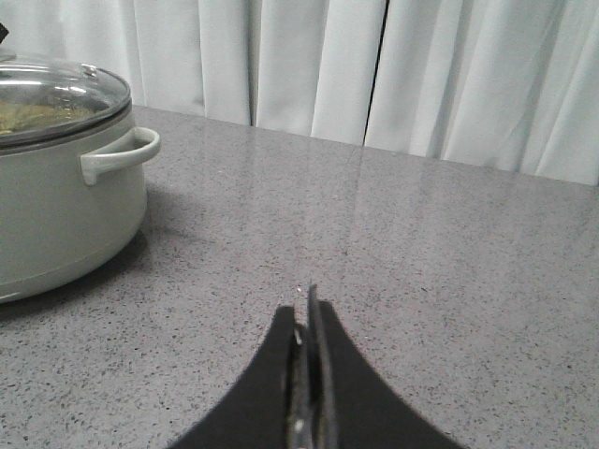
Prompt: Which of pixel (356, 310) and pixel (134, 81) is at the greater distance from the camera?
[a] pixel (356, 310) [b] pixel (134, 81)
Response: b

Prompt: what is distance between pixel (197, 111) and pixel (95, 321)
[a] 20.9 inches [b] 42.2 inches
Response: a

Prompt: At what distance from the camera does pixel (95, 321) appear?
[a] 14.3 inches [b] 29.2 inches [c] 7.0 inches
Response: a

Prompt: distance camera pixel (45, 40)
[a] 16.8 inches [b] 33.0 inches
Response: b

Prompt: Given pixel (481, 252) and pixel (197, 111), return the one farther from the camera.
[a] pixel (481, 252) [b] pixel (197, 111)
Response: b

